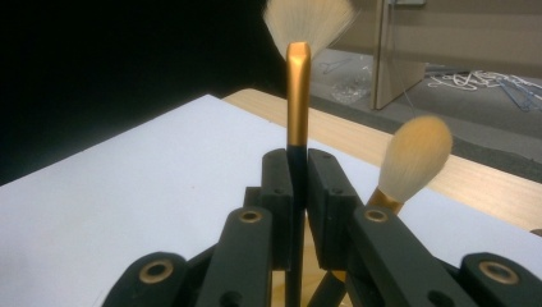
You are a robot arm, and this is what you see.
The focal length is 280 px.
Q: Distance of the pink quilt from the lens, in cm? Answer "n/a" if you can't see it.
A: n/a
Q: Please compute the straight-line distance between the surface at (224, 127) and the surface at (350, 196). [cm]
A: 39.9 cm.
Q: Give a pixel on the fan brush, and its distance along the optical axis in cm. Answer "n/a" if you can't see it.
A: (298, 96), 9.1 cm
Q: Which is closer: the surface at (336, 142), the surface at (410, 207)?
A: The surface at (410, 207).
